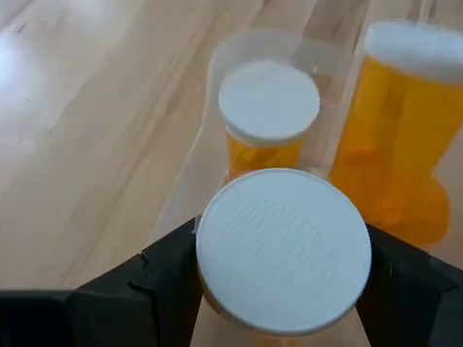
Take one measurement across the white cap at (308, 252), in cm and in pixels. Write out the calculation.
Physical span ≈ 4.4 cm
Edges: (197, 252), (370, 252)
Span in pixels = 370 - 197 = 173 px
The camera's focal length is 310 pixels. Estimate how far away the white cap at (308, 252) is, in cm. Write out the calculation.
Depth = focal length × physical span / span in pixels = 310 × 4.4 / 173 = 7.9 cm
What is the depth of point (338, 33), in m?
0.262
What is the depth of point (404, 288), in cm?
6.8
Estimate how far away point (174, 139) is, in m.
0.211
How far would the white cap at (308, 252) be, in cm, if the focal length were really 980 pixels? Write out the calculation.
Depth = focal length × physical span / span in pixels = 980 × 4.4 / 173 = 24.9 cm
